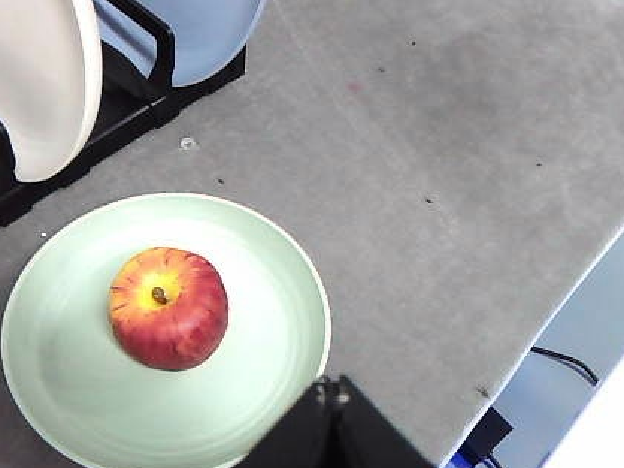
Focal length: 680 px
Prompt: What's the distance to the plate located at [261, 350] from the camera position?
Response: About 44.1 centimeters.

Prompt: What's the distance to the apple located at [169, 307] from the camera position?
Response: About 38.7 centimeters.

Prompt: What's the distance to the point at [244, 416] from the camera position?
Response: About 41.5 centimeters.

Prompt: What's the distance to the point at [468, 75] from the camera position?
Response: About 62.6 centimeters.

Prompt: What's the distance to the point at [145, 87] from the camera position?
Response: About 53.2 centimeters.

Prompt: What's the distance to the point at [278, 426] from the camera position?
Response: About 10.5 centimeters.

